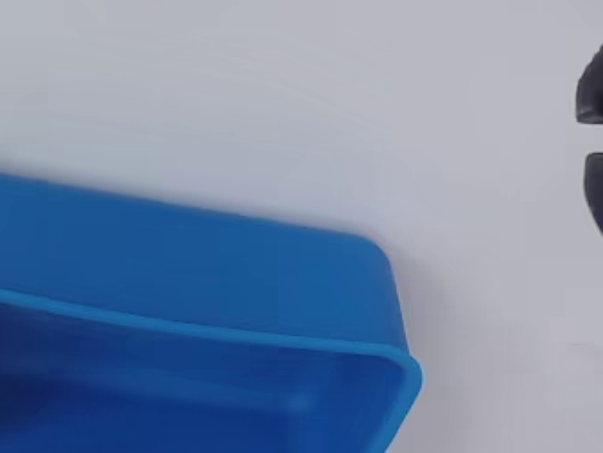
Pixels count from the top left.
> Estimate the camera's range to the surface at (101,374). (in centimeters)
38.8 centimeters.
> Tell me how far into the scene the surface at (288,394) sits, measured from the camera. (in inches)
15.8 inches.
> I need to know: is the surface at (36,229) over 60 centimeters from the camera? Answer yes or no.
No.
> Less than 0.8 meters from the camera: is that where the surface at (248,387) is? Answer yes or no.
Yes.
